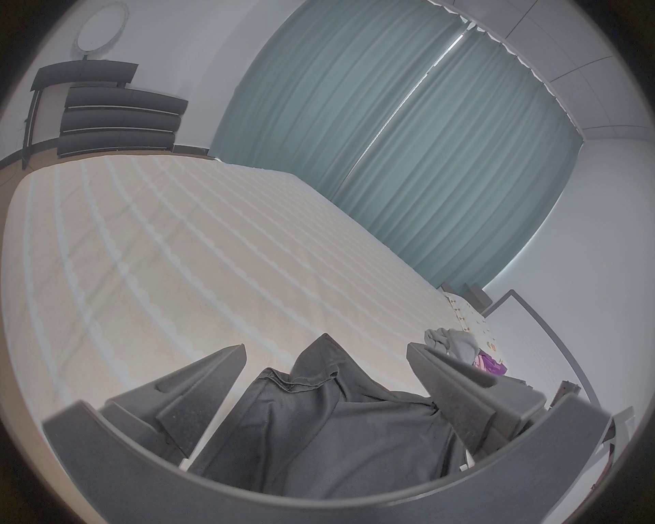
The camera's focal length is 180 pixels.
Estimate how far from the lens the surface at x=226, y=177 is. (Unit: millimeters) 554
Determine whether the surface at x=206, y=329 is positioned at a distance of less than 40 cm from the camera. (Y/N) Y
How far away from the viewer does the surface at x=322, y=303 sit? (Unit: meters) 0.366
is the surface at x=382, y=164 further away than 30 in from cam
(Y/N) Y
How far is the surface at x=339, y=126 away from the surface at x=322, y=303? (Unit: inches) 60.3
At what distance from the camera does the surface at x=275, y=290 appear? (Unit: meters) 0.318
